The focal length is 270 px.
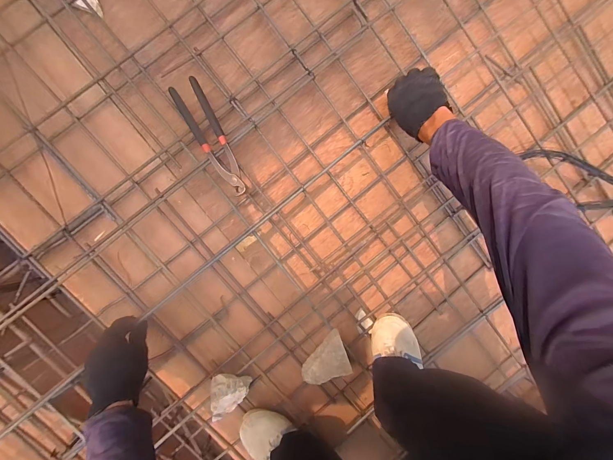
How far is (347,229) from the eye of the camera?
22.88 inches

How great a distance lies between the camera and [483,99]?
0.58 metres

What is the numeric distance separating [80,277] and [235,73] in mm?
508

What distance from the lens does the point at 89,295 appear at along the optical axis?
1.844 feet

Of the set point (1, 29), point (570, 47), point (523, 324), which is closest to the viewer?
point (523, 324)

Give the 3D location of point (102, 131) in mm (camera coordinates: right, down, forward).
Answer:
(-377, -182, 505)

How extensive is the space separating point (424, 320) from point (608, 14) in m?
0.78

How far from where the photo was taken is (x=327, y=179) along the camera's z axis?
56.6 cm

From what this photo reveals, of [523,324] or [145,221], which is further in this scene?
[145,221]

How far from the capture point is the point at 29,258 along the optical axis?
481mm

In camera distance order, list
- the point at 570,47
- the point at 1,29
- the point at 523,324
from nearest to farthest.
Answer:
the point at 523,324
the point at 1,29
the point at 570,47

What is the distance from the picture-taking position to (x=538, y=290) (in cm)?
22.0

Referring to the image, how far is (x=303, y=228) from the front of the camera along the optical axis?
57.7cm

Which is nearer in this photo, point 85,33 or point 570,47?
point 85,33

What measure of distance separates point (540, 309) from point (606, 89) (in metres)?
0.74

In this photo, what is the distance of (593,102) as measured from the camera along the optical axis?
600mm

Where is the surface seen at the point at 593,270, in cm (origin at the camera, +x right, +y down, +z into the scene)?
(22.4, 3.2, 21.3)

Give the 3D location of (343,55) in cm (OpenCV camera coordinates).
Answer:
(7.5, -35.5, 55.6)

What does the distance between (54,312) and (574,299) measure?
974mm

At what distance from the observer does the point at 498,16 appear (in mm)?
570

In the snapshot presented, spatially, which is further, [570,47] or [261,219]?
[570,47]

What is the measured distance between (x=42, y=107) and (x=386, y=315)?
2.450 ft

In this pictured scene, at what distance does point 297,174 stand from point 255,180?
0.09 meters
